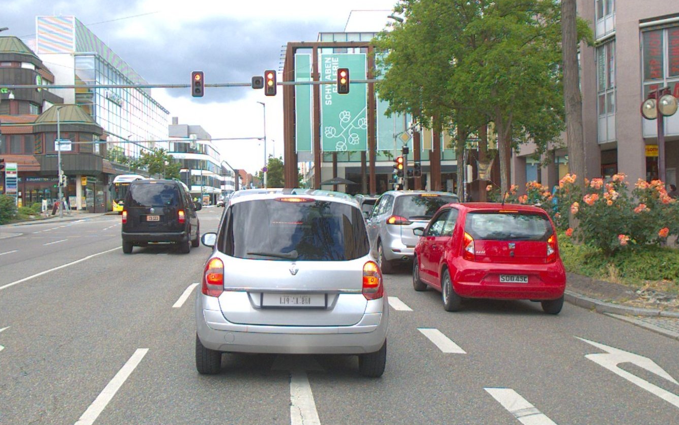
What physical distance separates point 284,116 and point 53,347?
70852 mm

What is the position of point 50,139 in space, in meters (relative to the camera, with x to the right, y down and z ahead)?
(-27.46, -6.62, 76.49)

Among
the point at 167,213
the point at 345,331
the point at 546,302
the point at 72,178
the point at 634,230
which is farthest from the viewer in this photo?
the point at 72,178

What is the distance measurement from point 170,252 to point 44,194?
198 feet

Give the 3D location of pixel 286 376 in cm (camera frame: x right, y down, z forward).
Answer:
(-43, 126, 665)

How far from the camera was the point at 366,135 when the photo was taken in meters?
65.2

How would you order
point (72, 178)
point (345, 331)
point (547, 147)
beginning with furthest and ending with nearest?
1. point (72, 178)
2. point (547, 147)
3. point (345, 331)

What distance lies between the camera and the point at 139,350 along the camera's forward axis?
8030 millimetres

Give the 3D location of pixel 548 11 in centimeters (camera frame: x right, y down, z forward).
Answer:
(630, -578, 2516)

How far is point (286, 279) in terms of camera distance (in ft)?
21.8

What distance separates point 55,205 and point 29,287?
184 feet

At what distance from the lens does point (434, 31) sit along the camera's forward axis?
2367 centimetres

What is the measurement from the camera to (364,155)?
71.3 metres

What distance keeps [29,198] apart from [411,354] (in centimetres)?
7241

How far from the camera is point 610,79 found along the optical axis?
1279 inches

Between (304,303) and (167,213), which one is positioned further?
(167,213)

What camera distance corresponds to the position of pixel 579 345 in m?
8.95

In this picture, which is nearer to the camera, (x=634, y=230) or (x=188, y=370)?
(x=188, y=370)

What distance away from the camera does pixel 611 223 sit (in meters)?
14.7

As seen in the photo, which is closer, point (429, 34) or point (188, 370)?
point (188, 370)

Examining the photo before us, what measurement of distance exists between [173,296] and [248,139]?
175 ft

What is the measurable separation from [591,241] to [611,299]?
3253 millimetres

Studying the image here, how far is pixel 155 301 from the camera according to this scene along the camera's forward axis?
1153 centimetres
